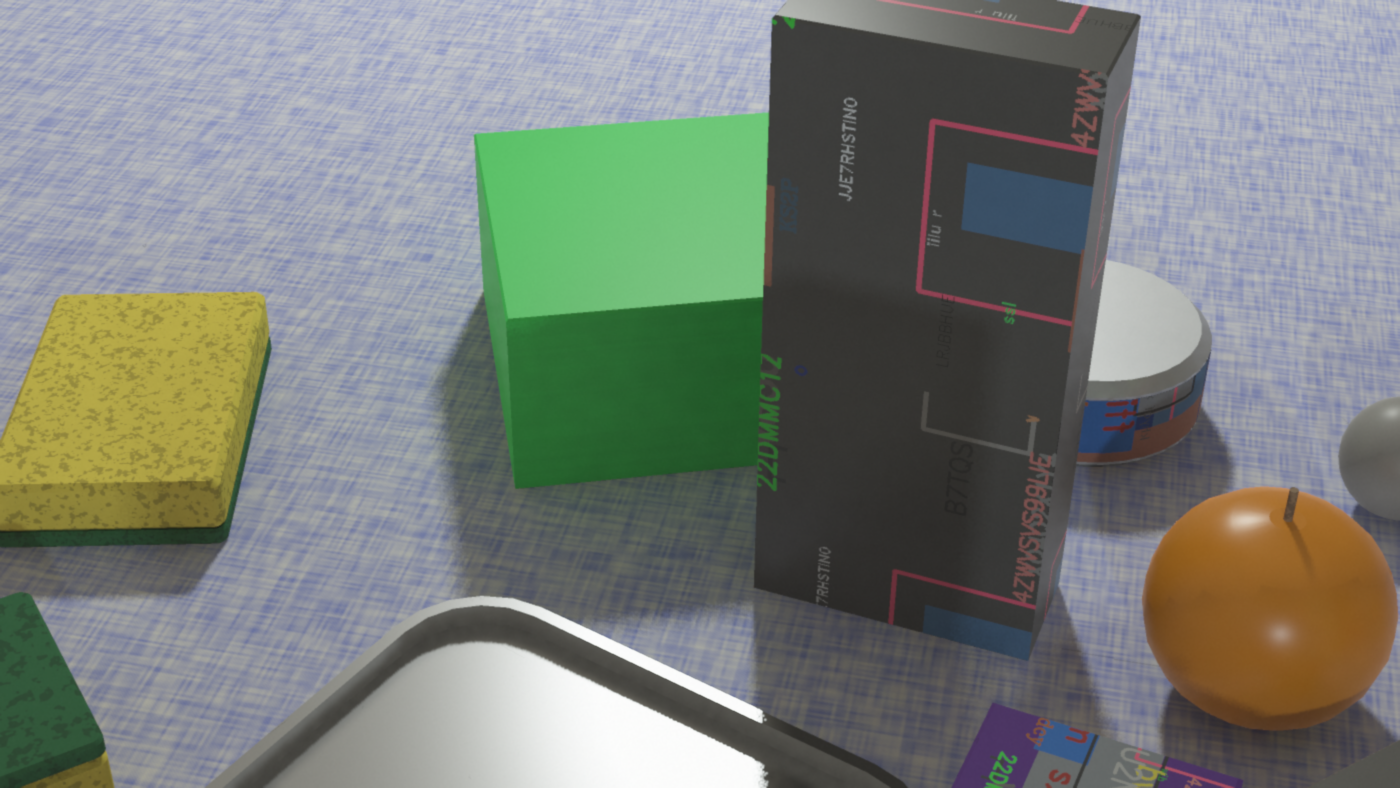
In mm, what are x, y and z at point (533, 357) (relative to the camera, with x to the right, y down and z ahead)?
(-52, -11, 640)

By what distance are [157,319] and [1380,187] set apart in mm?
487

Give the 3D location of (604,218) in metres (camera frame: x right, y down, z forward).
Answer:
(-0.032, -0.058, 0.681)

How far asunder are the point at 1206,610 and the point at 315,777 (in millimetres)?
246

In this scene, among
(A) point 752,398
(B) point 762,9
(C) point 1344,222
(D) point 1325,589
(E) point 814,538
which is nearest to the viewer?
(D) point 1325,589

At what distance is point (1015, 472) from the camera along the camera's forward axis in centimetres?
56.8

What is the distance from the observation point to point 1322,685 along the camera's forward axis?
1.799ft

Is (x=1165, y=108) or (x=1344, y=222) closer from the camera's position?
(x=1344, y=222)

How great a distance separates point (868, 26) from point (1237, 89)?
442mm

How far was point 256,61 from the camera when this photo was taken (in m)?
0.923

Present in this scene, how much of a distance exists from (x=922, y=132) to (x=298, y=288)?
0.323 m

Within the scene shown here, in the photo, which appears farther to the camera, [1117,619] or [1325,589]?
[1117,619]

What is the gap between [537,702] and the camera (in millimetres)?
585

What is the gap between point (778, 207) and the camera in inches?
21.66

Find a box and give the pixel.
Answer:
(933, 302)

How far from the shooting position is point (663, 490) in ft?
2.198

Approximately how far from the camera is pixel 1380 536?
654mm

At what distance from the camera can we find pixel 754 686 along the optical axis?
595mm
